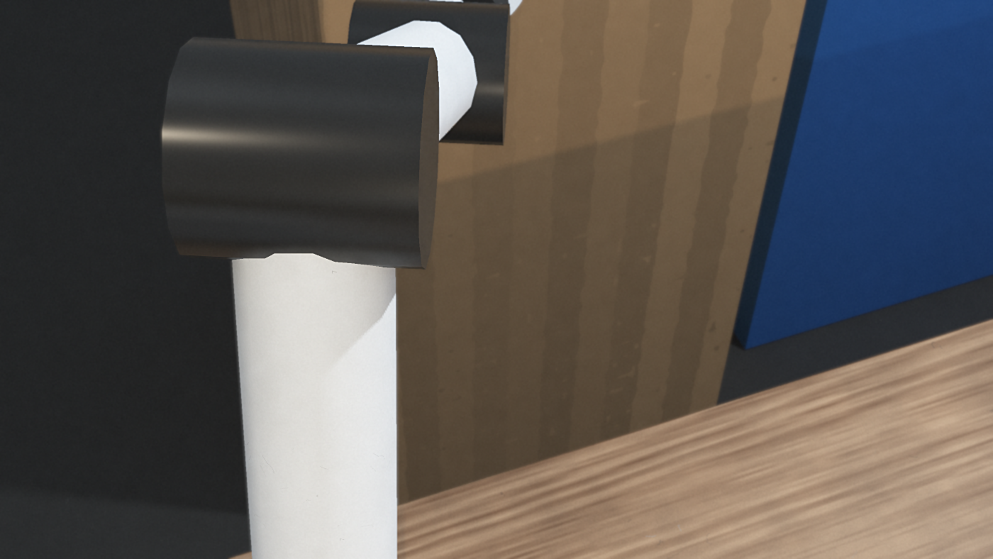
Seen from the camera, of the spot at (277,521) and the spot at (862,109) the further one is the spot at (862,109).
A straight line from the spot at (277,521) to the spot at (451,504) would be 0.30 m long.
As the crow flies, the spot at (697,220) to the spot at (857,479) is 0.81 m.
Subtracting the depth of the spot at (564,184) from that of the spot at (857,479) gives -0.66 m.
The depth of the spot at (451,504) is 0.76 m.
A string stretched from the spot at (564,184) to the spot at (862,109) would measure 0.48 m.
